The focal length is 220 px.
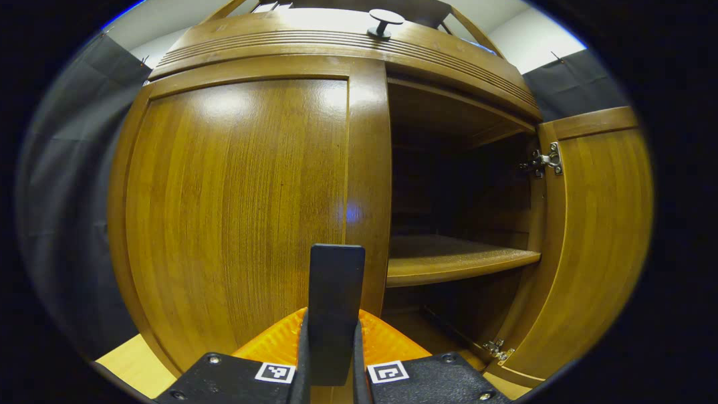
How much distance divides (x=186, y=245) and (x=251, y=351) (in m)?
0.122

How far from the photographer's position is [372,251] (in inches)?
6.00

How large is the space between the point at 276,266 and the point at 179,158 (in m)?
0.135

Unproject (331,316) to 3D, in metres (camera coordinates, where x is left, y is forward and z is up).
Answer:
(0.014, 0.108, -0.076)

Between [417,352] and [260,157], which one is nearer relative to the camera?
[417,352]

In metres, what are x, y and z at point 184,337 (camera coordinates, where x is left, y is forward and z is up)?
(0.176, 0.121, -0.164)

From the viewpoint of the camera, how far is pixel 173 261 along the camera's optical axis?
12.7 centimetres

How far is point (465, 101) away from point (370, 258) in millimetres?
225

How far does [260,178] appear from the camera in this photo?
0.487 ft

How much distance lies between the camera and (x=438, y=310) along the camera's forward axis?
0.495 m

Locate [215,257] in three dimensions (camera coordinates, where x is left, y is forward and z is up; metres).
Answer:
(0.114, 0.138, -0.051)

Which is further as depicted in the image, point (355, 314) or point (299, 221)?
point (299, 221)

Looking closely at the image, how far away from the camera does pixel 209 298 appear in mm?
134

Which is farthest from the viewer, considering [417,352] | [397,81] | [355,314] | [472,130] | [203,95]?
[472,130]

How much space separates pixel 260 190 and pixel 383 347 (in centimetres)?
14.3

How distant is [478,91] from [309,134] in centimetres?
21.6

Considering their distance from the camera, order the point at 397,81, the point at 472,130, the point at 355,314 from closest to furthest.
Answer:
the point at 355,314, the point at 397,81, the point at 472,130

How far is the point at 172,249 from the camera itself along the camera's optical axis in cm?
12.7

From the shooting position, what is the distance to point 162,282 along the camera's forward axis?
12.2cm

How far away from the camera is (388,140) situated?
16.8 centimetres

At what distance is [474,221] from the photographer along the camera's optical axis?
16.10 inches

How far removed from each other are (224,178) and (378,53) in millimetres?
203

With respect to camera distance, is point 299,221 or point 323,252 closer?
point 323,252
